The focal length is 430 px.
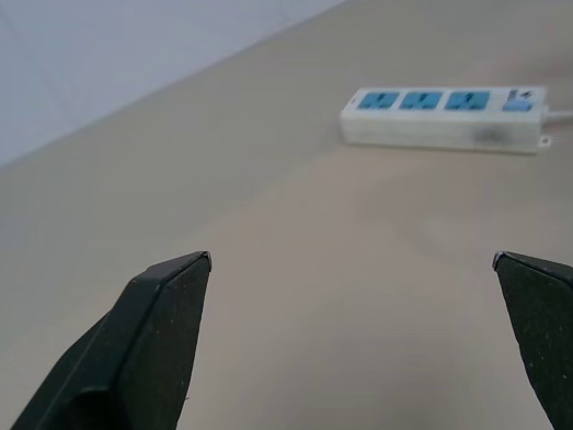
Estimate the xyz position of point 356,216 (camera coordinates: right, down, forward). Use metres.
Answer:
(0.057, 0.001, 0.351)

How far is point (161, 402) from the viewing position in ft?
0.23

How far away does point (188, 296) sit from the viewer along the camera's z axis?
88 mm

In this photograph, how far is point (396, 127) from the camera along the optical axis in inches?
15.66

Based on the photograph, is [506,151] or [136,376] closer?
[136,376]

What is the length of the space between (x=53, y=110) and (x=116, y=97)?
3.53 inches

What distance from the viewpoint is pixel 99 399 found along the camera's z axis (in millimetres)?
58

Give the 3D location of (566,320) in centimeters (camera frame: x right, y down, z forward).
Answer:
(4.9, 1.8, 7.3)

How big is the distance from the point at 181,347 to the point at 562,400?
70mm

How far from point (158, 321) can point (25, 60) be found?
66.4 cm

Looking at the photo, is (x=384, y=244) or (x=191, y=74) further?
(x=191, y=74)

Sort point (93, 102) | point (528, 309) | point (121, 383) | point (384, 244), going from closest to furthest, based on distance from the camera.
point (121, 383), point (528, 309), point (384, 244), point (93, 102)

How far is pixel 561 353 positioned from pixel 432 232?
24.9cm

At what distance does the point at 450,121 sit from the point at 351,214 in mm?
119

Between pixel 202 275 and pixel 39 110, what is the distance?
0.65 m

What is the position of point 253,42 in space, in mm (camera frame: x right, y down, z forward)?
(-56, -298, 767)

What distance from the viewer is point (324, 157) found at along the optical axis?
0.43m

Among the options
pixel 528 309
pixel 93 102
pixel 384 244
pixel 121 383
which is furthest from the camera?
pixel 93 102

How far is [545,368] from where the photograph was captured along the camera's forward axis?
80 mm

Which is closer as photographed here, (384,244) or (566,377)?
(566,377)

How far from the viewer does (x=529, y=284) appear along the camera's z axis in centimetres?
8.6

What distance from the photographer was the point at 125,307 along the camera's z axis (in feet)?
0.23

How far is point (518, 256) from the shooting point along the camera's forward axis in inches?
3.64
